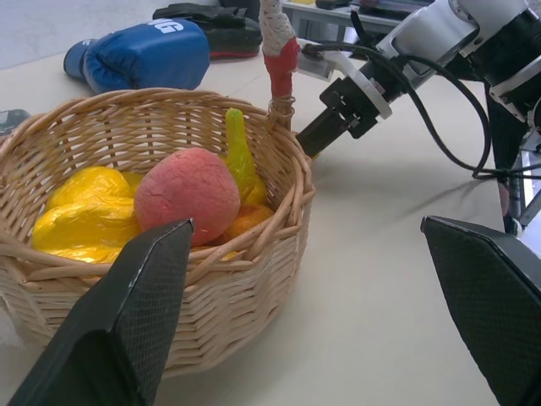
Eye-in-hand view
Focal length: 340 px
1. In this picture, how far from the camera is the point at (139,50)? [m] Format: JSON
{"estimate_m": 0.422}
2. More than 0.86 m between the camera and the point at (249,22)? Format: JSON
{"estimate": false}
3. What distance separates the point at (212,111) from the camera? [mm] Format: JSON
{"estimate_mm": 281}
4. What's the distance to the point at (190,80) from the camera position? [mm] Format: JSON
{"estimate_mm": 482}
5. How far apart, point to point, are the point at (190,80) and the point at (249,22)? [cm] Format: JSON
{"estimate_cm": 27.3}
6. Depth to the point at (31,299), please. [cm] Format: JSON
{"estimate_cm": 14.5}
